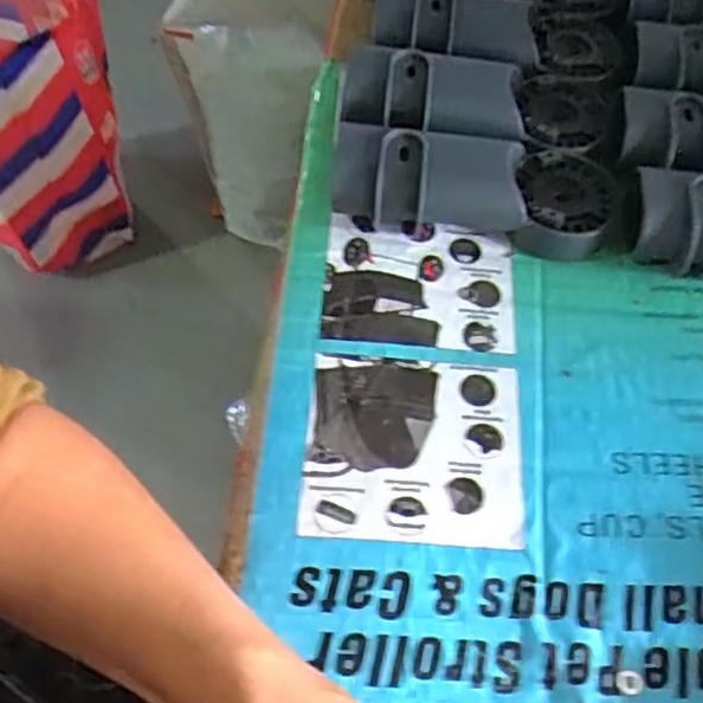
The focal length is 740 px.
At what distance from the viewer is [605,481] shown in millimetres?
351

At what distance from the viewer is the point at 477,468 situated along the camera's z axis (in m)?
0.355

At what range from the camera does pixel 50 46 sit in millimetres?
1155

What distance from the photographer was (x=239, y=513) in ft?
1.129

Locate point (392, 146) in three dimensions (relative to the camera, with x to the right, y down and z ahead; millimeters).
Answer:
(24, -114, 426)

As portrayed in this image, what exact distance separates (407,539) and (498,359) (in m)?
0.112

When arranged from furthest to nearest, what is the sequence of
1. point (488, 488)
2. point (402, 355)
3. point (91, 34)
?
point (91, 34), point (402, 355), point (488, 488)

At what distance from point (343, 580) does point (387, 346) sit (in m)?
0.127

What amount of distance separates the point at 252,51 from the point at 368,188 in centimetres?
84.2

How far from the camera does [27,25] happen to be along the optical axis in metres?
1.235

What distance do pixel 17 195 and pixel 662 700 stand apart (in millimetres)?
1225

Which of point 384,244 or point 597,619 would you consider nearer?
point 597,619

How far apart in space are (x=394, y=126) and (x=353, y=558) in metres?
0.244

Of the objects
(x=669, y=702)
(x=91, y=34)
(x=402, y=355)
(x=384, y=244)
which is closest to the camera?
(x=669, y=702)

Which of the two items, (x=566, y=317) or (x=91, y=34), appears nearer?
(x=566, y=317)

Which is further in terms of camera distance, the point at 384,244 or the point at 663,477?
the point at 384,244

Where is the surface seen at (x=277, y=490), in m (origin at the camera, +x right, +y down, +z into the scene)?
(-0.034, 0.065, 0.347)

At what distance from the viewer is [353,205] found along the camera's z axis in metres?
0.436

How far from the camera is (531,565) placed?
0.329 m

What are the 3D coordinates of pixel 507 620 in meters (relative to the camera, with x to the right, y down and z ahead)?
(0.069, 0.119, 0.316)

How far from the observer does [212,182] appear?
135.8cm

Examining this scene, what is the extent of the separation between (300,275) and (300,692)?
246 millimetres

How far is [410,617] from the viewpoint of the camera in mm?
313
